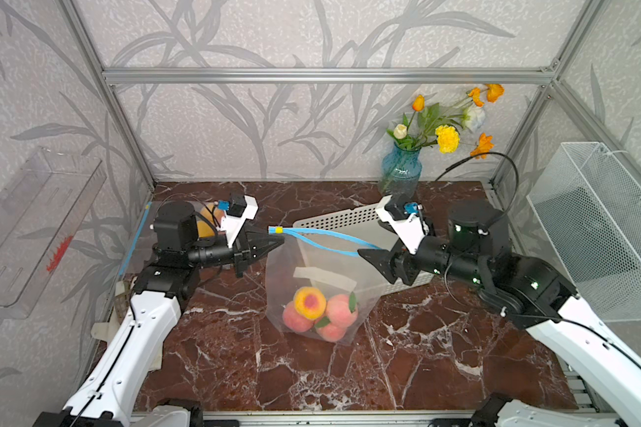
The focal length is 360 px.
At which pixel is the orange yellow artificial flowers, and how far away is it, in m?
(440, 127), 0.946 m
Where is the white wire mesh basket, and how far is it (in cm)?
(636, 270), 60.9 cm
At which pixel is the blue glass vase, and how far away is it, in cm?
(400, 172), 110.2 cm
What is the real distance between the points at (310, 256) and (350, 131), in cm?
43.6
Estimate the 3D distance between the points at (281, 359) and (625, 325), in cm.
75.5
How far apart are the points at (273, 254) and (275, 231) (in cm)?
6.0
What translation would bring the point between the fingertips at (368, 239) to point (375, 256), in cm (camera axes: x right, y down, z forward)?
-0.1, 2.1, -7.0
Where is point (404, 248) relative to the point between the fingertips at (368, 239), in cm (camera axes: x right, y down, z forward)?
3.9, 0.7, -9.3
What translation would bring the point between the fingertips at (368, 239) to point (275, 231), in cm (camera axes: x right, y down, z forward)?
-16.8, -1.2, 2.8
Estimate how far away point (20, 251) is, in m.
0.726
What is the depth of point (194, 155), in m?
1.191
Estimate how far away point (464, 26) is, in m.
0.892
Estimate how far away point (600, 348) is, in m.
0.414
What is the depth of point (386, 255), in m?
0.559
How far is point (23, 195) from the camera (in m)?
0.731
